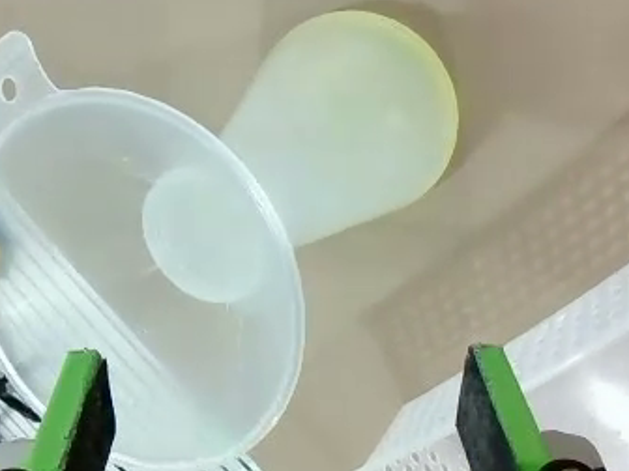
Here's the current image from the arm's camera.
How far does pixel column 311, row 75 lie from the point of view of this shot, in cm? I'd estimate 33.4 cm.
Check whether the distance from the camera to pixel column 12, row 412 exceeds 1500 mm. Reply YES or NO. NO
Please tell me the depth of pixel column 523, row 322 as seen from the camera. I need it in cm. Somewhere near 36.5 cm.
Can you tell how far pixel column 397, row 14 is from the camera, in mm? Depth: 322 mm.
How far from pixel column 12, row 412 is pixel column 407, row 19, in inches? Roughly 28.7 in in a straight line.
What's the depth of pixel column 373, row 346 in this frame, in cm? Looks like 40.7 cm.
